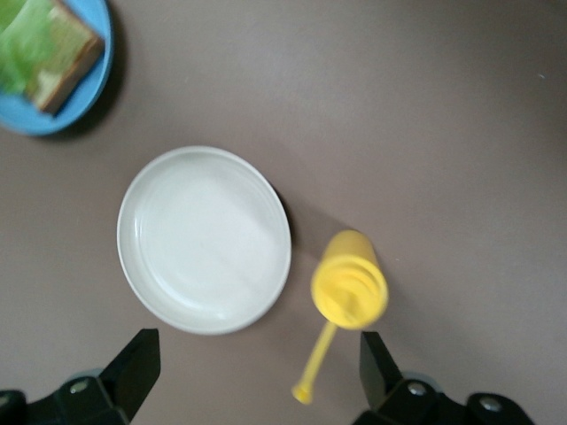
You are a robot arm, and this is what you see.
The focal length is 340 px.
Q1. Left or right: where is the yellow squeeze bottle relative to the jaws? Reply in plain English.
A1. I'd say right.

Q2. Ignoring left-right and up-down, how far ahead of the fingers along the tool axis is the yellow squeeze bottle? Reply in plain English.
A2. Estimated 4.8 cm.

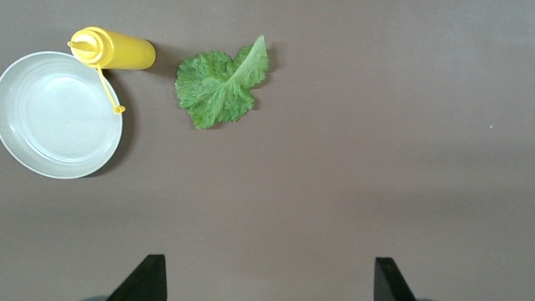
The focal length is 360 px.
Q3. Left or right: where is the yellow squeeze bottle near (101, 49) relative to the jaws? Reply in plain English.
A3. I'd say left.

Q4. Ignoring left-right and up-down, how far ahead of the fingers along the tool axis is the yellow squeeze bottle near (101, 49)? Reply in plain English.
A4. Estimated 26.1 cm.

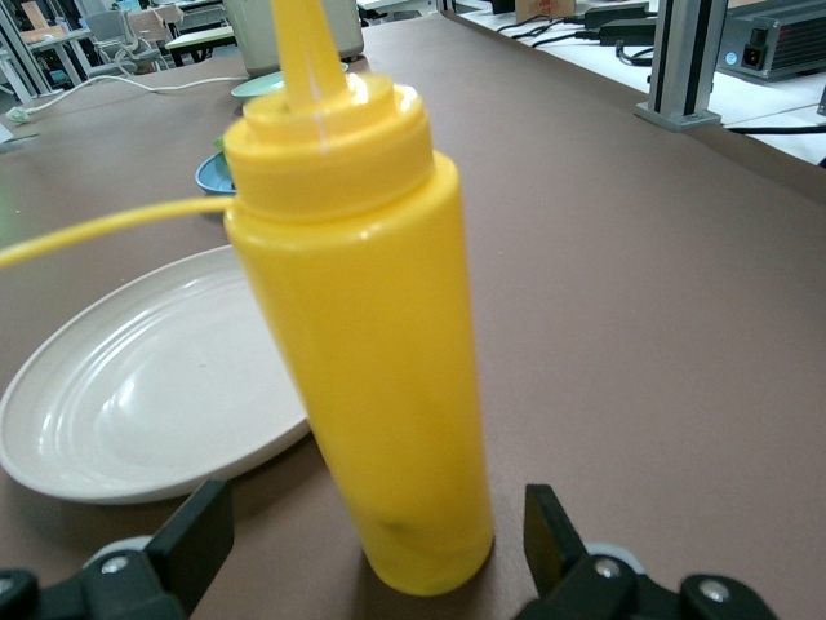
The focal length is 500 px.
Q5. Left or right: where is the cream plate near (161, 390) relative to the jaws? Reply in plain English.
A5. I'd say left.

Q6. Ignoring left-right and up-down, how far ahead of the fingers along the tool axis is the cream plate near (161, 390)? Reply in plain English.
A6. Estimated 10.3 cm.

